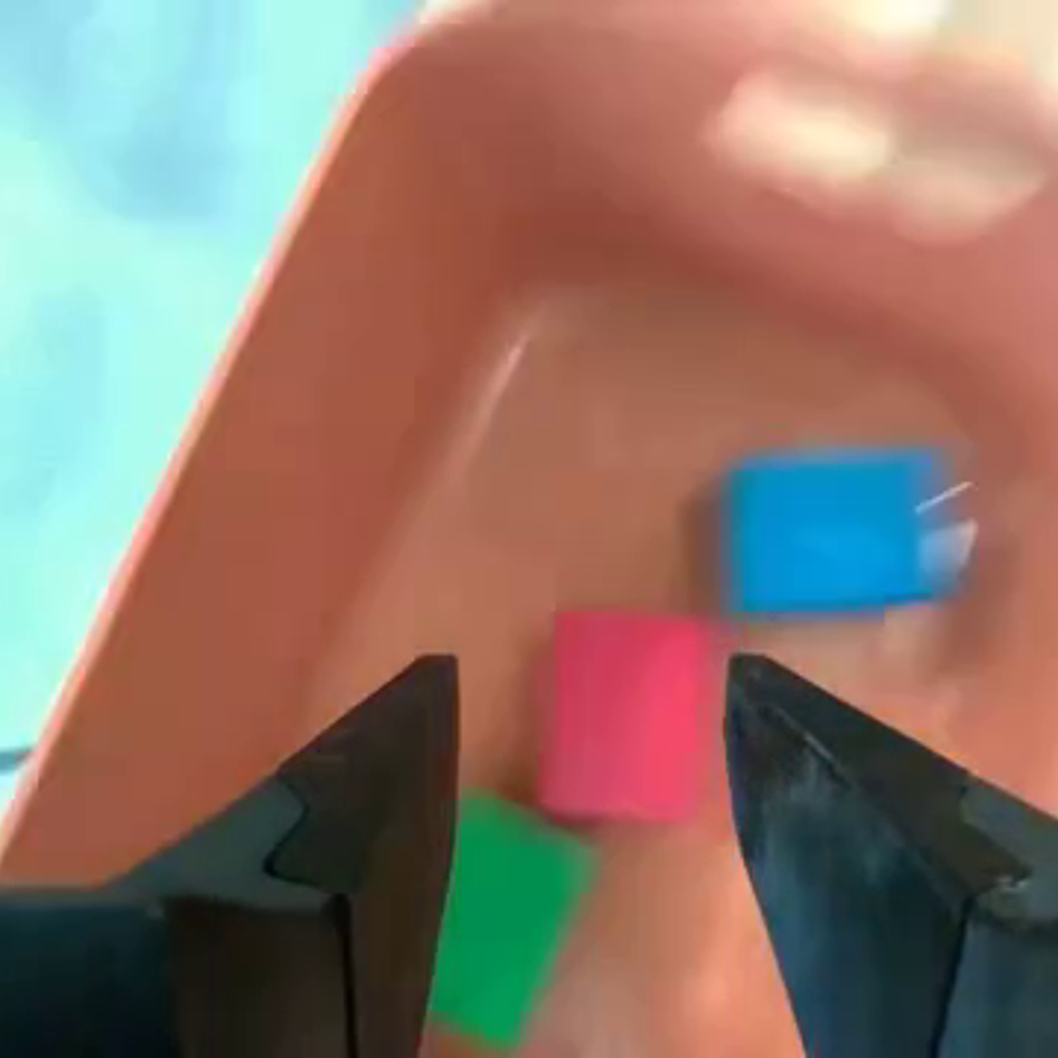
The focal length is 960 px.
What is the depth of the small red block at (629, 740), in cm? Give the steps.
Actual span ≈ 3.5 cm
Edges: (623, 818), (641, 613)
Span in pixels = √((641 − 623)² + (818 − 613)²) = 206 px
Depth = focal length × actual span / span in pixels = 960 × 3.5 / 206 = 16.3 cm
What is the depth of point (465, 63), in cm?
12.9
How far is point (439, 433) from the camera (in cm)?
19.2
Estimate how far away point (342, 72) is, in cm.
20.7
